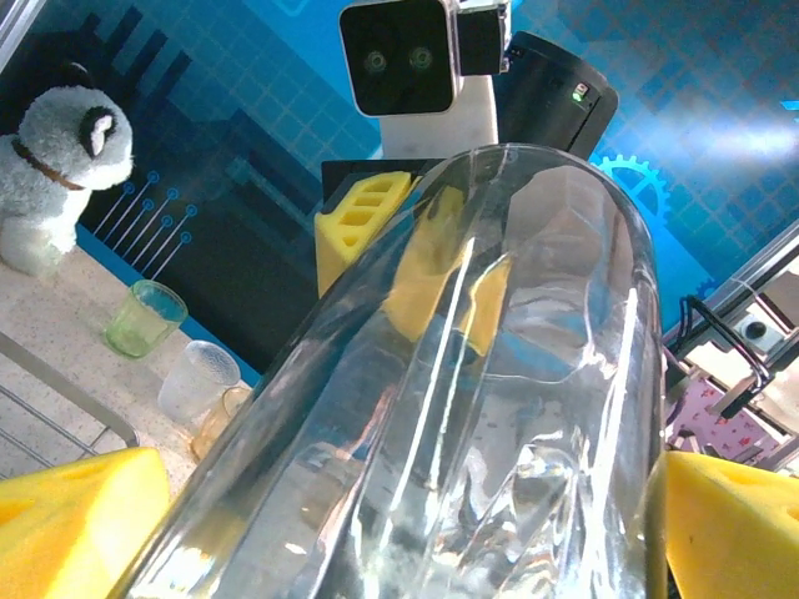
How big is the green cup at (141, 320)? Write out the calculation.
Physical size ≈ 9.7 cm
Edge pixels: (113, 349), (171, 290)
Size in the image = √((171 - 113)² + (349 - 290)²) = 83 px
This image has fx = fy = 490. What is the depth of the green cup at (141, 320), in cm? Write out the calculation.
Distance = focal length × physical size / size in the image = 490 × 9.7 / 83 = 57.3 cm
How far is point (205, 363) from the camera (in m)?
0.57
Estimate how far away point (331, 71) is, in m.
0.68
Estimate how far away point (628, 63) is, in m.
0.66
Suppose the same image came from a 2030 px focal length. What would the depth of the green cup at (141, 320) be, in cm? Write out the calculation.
Distance = focal length × physical size / size in the image = 2030 × 9.7 / 83 = 237.2 cm
